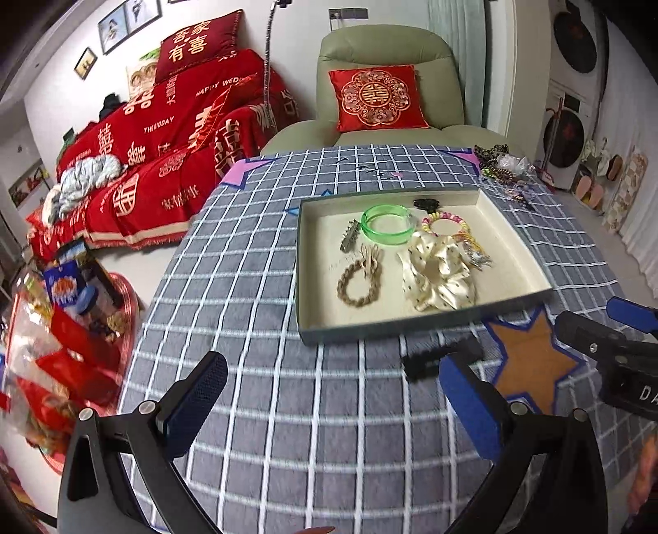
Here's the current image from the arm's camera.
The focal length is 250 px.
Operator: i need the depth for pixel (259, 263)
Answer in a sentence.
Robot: I'd say 32.5 cm.
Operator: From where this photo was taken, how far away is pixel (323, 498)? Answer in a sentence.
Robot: It's roughly 14.9 cm from the lens.
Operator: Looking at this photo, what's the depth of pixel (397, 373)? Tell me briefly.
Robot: 21.5 cm, roughly.
